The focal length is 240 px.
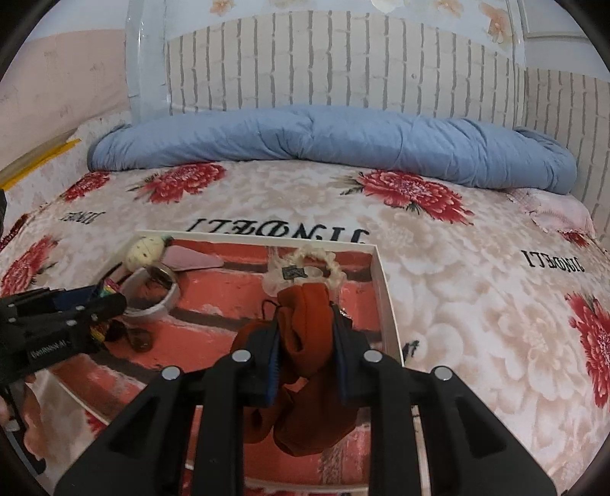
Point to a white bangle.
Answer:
(153,298)

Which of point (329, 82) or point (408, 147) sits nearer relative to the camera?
point (408, 147)

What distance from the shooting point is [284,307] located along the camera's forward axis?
4.07 inches

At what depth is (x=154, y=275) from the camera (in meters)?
0.216

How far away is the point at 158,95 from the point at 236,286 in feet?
4.147

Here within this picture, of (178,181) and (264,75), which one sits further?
(264,75)

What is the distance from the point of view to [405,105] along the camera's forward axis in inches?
32.05

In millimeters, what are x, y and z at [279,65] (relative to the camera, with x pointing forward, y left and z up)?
(778, 113, 798)

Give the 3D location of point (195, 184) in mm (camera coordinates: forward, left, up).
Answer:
(507, 265, 158)

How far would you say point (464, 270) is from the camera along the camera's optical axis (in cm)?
25.5

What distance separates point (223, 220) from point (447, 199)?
1.534ft

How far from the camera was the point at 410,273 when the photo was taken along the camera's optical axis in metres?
0.268

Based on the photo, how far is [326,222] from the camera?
1.167 feet

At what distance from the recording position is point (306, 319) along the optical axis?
93 millimetres

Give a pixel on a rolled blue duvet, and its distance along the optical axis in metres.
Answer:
(336, 149), 0.573 metres

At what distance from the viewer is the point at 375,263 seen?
0.831ft

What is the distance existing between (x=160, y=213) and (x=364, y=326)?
1.341ft

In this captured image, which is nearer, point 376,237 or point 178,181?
point 376,237

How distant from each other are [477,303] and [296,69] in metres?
1.038

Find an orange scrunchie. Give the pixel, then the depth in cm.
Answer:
(305, 328), 9.0 cm
